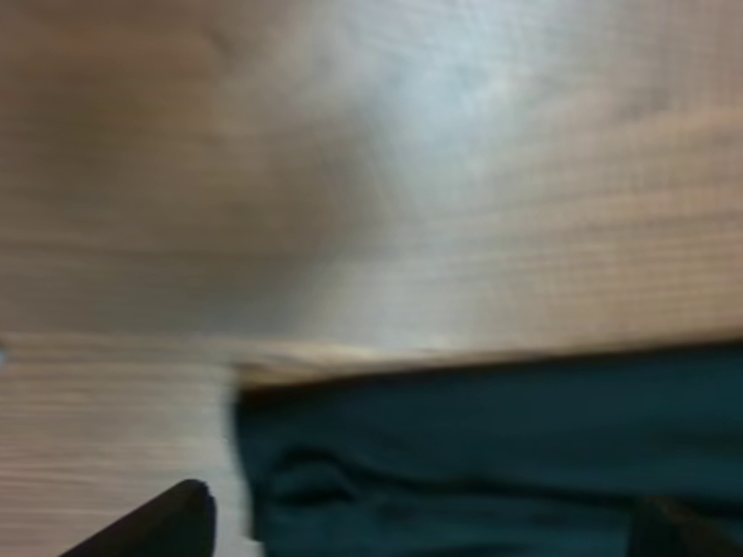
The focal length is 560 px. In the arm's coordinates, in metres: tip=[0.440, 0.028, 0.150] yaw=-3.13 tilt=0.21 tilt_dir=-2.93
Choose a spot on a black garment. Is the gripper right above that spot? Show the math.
Black garment: at (450, 481)
Going straight down, the gripper lands at: (347, 240)
Error right in the image ≈ 0.050 m
Error up in the image ≈ -0.137 m
Image right, in the arm's axes = (cos(yaw), sin(yaw)) = (cos(-3.13), sin(-3.13)) = (-1.000, -0.012)
Image up, in the arm's axes = (-sin(yaw), cos(yaw)) = (0.012, -1.000)
Move = error right × image right + error up × image up = 0.050 × (-1.000, -0.012) + (-0.137) × (0.012, -1.000) = (-0.052, 0.136) m
Target = tip + move = (0.440, 0.028) + (-0.052, 0.136) = (0.388, 0.164) m
Length of the move = √((-0.052)² + 0.136²) = 0.146 m
Lined up (within 0.02 m)? 0.146 ≥ 0.02, so no
